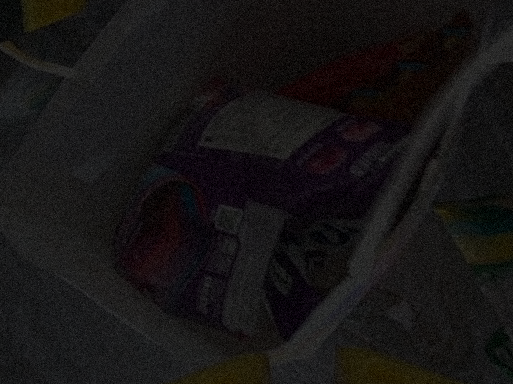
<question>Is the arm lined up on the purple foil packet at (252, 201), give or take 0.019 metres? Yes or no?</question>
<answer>No</answer>
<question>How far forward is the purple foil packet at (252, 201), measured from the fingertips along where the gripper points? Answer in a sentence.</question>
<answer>Looking down the gripper's axis, the fingertips are behind the purple foil packet at (252, 201) by 0.137 metres.</answer>
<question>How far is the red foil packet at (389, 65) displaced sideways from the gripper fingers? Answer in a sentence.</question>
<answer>The sideways correction needed to align the end effector with the red foil packet at (389, 65) is 0.047 metres right.</answer>
